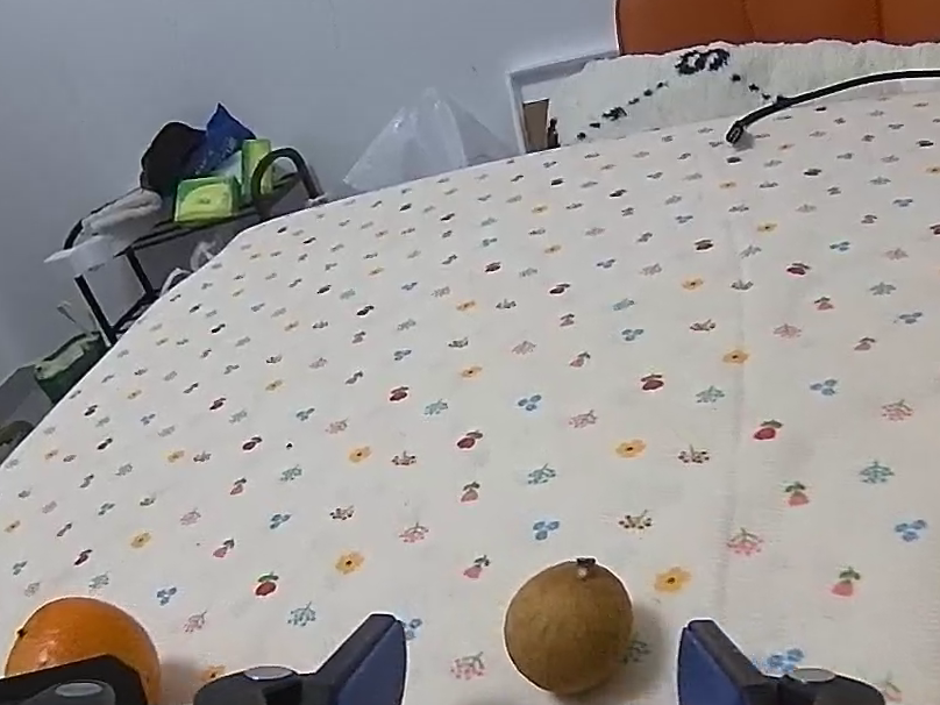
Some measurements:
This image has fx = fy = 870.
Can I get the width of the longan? 2.7 cm
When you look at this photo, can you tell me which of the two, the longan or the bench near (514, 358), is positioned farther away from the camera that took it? the bench
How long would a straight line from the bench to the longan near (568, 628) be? 13.9 cm
